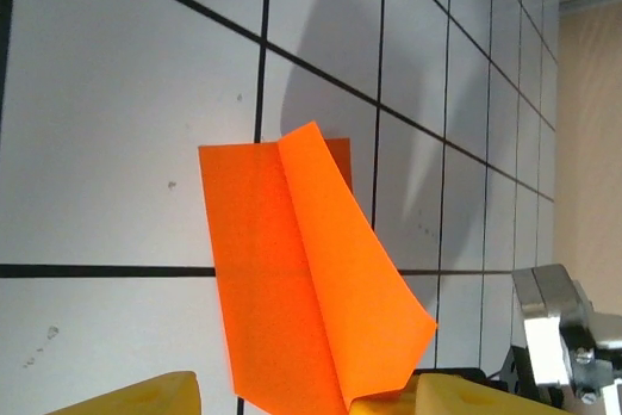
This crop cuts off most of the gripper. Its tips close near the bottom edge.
The off-center distance of the orange paper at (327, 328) from the gripper centerline is 11 millimeters right.
The camera sees the orange paper at a depth of 230 millimeters.
